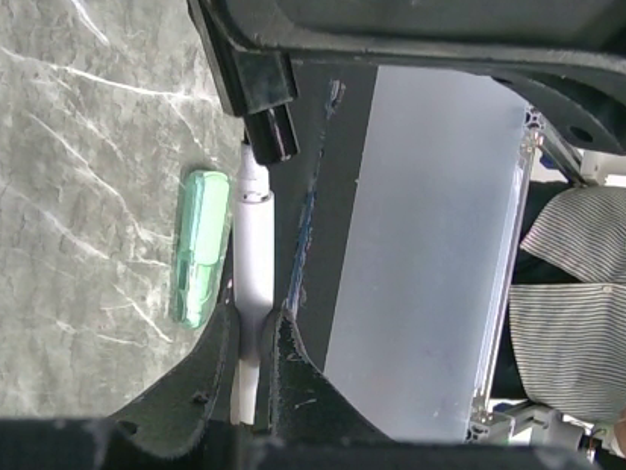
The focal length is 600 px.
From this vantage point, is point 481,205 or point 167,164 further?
point 481,205

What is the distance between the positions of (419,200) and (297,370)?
459 millimetres

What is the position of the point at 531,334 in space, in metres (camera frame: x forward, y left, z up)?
(0.995, -0.361, -0.165)

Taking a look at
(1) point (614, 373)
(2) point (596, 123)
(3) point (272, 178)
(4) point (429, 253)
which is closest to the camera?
(2) point (596, 123)

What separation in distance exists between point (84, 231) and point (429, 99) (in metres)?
0.36

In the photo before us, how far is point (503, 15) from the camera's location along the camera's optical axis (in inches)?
4.39

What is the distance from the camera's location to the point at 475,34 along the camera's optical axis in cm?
11.1

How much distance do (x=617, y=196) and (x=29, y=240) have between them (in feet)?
3.02

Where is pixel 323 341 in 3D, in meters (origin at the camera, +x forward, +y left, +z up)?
(0.440, -0.007, -0.079)

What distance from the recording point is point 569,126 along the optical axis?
16.5 centimetres

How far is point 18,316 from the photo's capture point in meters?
0.24

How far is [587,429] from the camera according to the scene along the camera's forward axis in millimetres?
979

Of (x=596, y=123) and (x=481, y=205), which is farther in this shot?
(x=481, y=205)

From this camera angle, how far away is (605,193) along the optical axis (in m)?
0.96

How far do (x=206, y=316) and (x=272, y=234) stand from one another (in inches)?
8.47

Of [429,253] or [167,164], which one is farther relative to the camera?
[429,253]

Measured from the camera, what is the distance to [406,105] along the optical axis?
0.50 m

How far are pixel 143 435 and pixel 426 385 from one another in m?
0.59

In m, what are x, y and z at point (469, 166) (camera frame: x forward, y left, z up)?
(0.636, -0.164, 0.072)

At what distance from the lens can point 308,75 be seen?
0.38m

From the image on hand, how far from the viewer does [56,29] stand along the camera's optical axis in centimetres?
24.1

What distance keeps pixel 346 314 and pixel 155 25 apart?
0.866ft

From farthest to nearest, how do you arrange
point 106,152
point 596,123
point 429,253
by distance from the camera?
point 429,253, point 106,152, point 596,123
